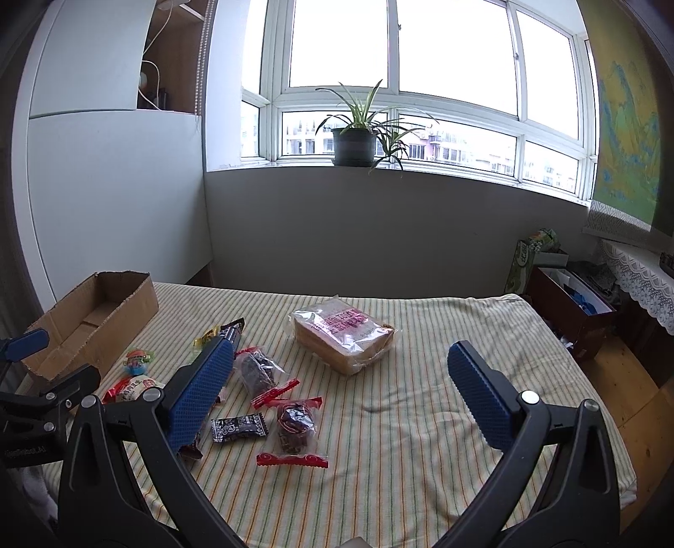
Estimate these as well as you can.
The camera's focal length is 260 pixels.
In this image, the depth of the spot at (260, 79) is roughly 1.07 m.
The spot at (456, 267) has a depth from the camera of 0.77 m.
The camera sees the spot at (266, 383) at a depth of 0.22 m.
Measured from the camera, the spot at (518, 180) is 1.18 m away.
